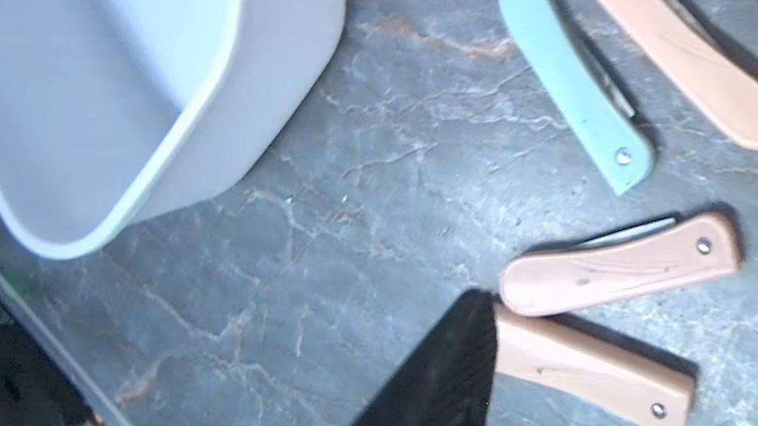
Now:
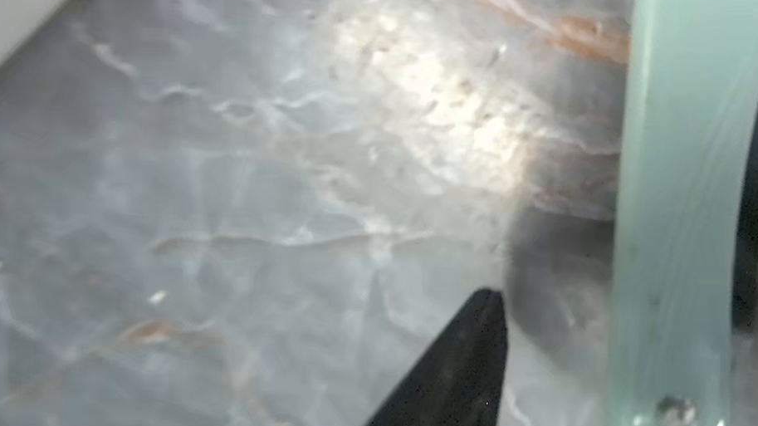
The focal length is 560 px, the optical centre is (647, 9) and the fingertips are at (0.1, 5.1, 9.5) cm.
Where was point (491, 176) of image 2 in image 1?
[456, 113]
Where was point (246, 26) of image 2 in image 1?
[372, 76]
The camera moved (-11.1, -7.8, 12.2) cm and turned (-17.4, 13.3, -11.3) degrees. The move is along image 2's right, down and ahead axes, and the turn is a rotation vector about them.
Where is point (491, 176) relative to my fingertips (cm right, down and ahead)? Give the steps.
Same point in image 1: (456, 113)
Lens distortion: small
Without the rotation = (456, 113) rotated by (17.4, -13.3, 11.3) degrees = (293, -114)
Disparity in y = -114 − 176 = -290 px
Pixels from centre = -114 − 9 = -123 px
Depth = (focal length × move down − pixels from centre × move ahead) / disparity = (560 × (-7.8) − (-123) × 12.2) / (-290) = (-4368 − (-1500.6)) / (-290) = -2867.4 / (-290) = 9.9 cm
Right of the camera ≈ -2.8 cm
Down from the camera ≈ 2.8 cm
Offset = (right, down, depth) − fingertips = (-2.8, 2.8, 9.9) − (0.1, 5.1, 9.5) = (-2.9, -2.3, 0.4) cm
Between the fingers? no
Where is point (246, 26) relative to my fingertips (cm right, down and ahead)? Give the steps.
Same point in image 1: (372, 76)
Lens distortion: small
Without the rotation = (372, 76) rotated by (17.4, -13.3, 11.3) degrees = (184, -180)
Disparity in y = -180 − 26 = -206 px
Pixels from centre = -180 − 9 = -189 px
Depth = (focal length × move down − pixels from centre × move ahead) / disparity = (560 × (-7.8) − (-189) × 12.2) / (-206) = (-4368 − (-2305.8)) / (-206) = -2062.2 / (-206) = 10.0 cm
Right of the camera = (x − centre x) × depth / focal length = (246 − 647) × 10.0 / 560 = -7.2 cm
Down from the camera = (y − centre y) × depth / focal length = (26 − 9) × 10.0 / 560 = 0.3 cm
Offset = (right, down, depth) − fingertips = (-7.2, 0.3, 10.0) − (0.1, 5.1, 9.5) = (-7.3, -4.8, 0.5) cm
Between the fingers? no
